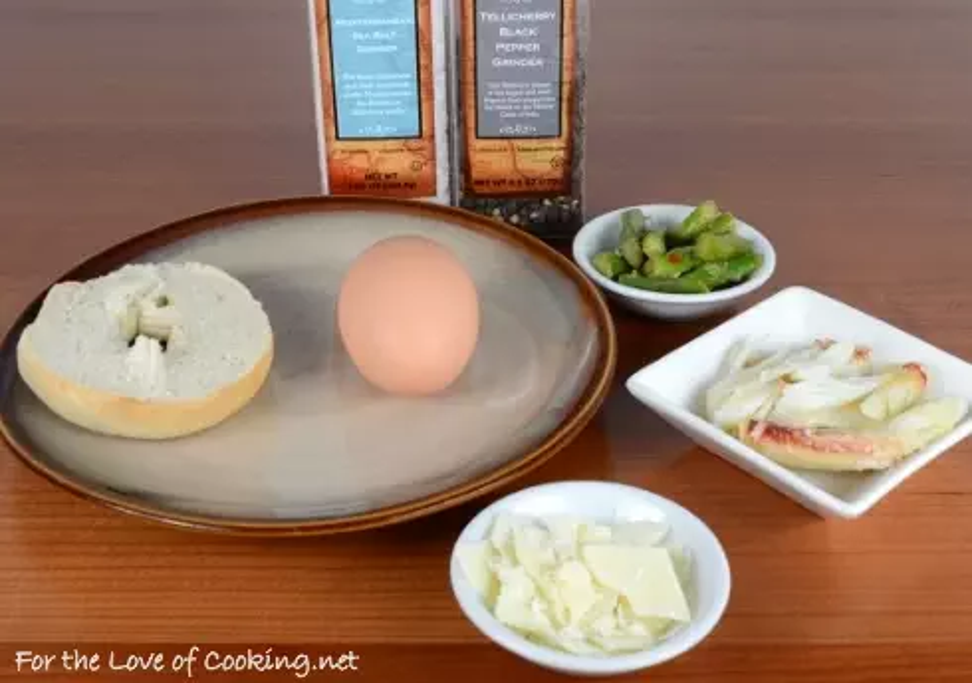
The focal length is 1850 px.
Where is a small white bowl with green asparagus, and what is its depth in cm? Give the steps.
Location: (675, 259)
Edge pixels: (574, 253), (774, 265)
Apparent span = √((774 - 574)² + (265 - 253)²) = 200 px
Real span ≈ 7.4 cm
Depth = focal length × real span / apparent span = 1850 × 7.4 / 200 = 68.5 cm
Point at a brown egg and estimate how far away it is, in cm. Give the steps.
Location: (409, 316)
Edge pixels: (395, 237), (421, 394)
Apparent span = √((421 - 395)² + (394 - 237)²) = 159 px
Real span ≈ 5.3 cm
Depth = focal length × real span / apparent span = 1850 × 5.3 / 159 = 61.7 cm
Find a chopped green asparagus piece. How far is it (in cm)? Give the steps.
Location: (665, 284)
Edge pixels: (617, 280), (709, 288)
Apparent span = √((709 - 617)² + (288 - 280)²) = 92 px
Real span ≈ 3.3 cm
Depth = focal length × real span / apparent span = 1850 × 3.3 / 92 = 66.4 cm
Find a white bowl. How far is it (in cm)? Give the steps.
Location: (657, 300)
Edge pixels: (574, 249), (762, 284)
Apparent span = √((762 - 574)² + (284 - 249)²) = 191 px
Real span ≈ 6.9 cm
Depth = focal length × real span / apparent span = 1850 × 6.9 / 191 = 66.8 cm
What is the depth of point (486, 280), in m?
0.684
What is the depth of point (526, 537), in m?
0.548
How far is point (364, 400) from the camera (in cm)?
62.9
